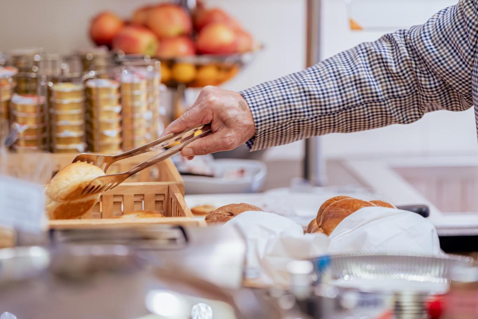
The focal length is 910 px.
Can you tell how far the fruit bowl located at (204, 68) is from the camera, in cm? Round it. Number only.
259
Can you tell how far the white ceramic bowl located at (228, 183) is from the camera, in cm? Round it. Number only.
227
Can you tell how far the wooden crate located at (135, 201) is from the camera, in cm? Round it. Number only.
144
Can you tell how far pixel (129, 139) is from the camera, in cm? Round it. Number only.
204
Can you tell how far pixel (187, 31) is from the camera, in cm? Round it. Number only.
270
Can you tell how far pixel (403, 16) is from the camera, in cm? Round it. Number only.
271
